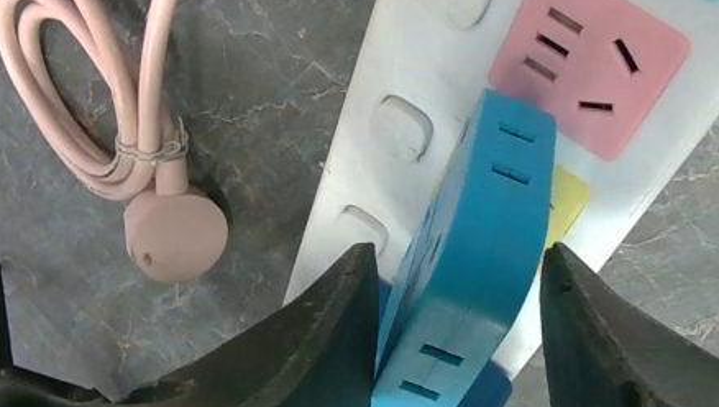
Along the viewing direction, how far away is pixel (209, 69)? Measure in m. roughly 0.256 meters
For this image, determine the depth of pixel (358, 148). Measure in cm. roughly 19.1 centimeters
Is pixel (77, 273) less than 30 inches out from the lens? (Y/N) Y
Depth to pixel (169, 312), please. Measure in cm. roughly 37.0 centimeters
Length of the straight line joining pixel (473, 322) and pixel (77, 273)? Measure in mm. roughly 328 millimeters
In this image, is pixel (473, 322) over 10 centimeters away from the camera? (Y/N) Y
